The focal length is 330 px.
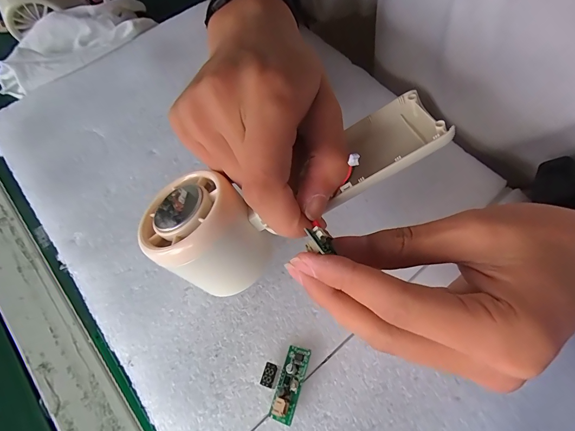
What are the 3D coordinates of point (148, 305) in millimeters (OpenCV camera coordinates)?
(-87, 57, 213)

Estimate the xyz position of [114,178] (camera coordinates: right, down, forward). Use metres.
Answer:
(-0.129, -0.028, 0.257)

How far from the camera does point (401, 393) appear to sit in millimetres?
183

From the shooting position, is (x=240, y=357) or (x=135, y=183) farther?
(x=135, y=183)

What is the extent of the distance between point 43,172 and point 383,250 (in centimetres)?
26.4

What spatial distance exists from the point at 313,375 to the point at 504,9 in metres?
0.240

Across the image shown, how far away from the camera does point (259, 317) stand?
0.205 m

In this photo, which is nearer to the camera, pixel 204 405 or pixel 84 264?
pixel 204 405

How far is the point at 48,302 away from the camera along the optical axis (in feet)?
0.825

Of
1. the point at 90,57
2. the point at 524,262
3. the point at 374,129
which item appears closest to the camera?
the point at 524,262

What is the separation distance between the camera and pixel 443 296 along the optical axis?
0.401ft

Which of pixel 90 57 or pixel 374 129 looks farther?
pixel 90 57

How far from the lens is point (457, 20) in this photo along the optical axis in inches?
8.27

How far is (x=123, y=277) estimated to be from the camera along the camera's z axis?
0.223 m

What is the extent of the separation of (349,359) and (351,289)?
81mm

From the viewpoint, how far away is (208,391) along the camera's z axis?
7.45 inches

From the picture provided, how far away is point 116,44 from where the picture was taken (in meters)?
0.323

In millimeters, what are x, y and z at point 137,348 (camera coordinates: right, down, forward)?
(-89, 80, 204)

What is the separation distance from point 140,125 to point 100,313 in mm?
149

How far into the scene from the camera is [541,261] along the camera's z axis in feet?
0.406

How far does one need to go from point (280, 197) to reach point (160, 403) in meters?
0.140

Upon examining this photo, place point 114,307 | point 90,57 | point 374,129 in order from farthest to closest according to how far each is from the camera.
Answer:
point 90,57
point 114,307
point 374,129

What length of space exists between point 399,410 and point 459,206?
142 mm
